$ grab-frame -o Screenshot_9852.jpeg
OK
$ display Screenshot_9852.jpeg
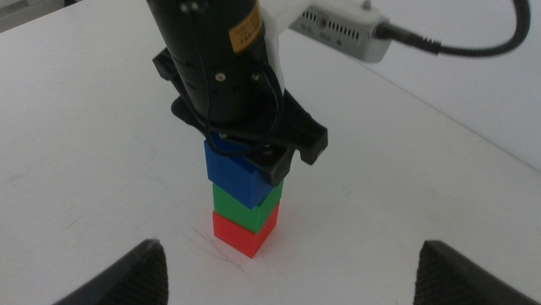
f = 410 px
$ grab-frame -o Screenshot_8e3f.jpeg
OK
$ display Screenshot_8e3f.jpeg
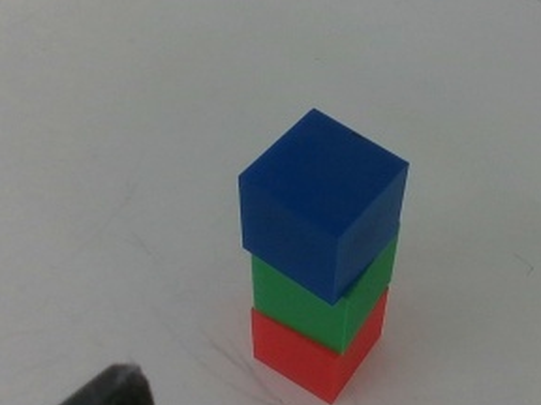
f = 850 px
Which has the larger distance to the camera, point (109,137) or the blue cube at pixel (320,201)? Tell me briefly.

The more distant is point (109,137).

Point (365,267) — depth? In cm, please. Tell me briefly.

37.4 centimetres or so.

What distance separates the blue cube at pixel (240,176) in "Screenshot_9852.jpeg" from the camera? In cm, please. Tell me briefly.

Maybe 33.1 centimetres.

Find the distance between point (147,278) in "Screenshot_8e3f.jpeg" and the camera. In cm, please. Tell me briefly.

Somewhere near 48.6 centimetres.

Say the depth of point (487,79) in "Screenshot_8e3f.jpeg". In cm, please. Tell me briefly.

58.1 centimetres, roughly.

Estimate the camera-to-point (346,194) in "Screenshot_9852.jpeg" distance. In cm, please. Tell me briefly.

Approximately 50.4 centimetres.

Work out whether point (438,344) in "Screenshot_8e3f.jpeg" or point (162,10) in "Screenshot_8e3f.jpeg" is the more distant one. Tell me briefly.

I think point (162,10) in "Screenshot_8e3f.jpeg".

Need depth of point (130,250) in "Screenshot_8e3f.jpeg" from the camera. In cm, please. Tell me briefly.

About 49.7 centimetres.

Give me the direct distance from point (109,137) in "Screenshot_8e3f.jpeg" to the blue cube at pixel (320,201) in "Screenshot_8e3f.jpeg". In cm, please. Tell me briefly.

Just about 24.2 centimetres.

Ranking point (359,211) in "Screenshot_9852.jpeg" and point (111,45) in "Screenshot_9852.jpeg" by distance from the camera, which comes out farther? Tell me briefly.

Looks like point (111,45) in "Screenshot_9852.jpeg".

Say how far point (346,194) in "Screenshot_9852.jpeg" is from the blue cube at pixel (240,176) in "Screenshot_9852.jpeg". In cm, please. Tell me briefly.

21.2 centimetres or so.

